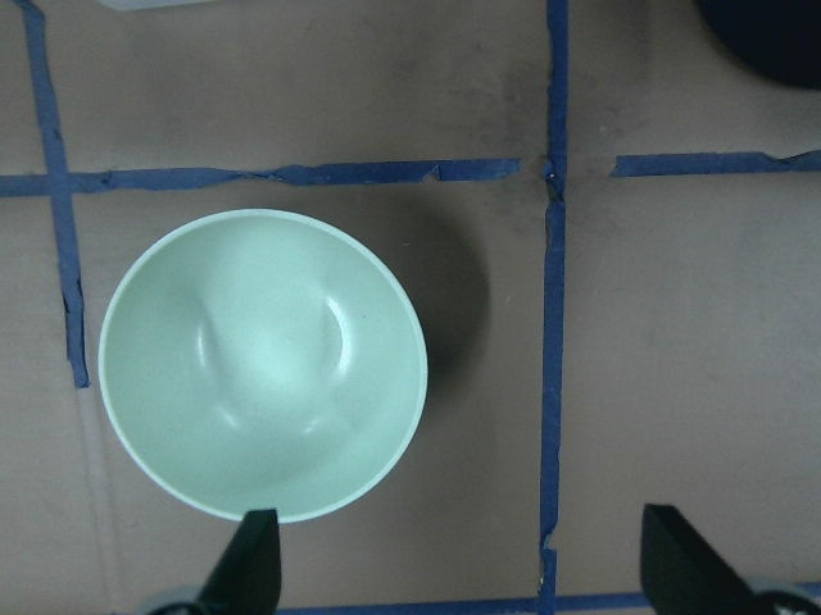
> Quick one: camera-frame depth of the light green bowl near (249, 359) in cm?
About 29.7 centimeters
